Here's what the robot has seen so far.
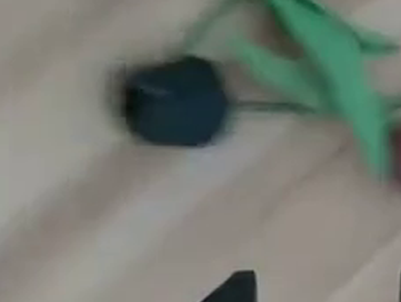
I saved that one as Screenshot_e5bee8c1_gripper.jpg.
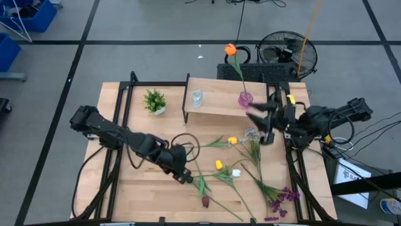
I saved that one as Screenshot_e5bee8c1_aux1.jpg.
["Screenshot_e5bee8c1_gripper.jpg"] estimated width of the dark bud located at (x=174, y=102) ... 1.7 inches
